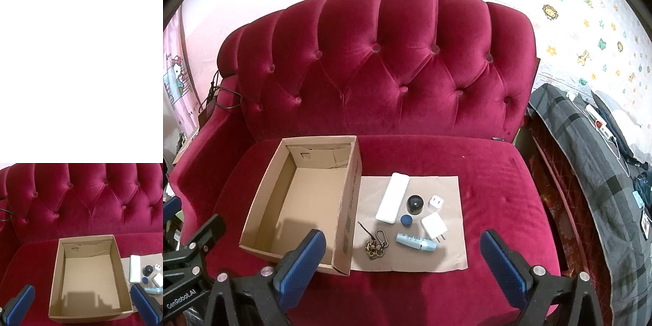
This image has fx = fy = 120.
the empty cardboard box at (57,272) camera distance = 364 millimetres
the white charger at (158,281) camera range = 364 millimetres
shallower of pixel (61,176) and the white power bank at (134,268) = the white power bank at (134,268)
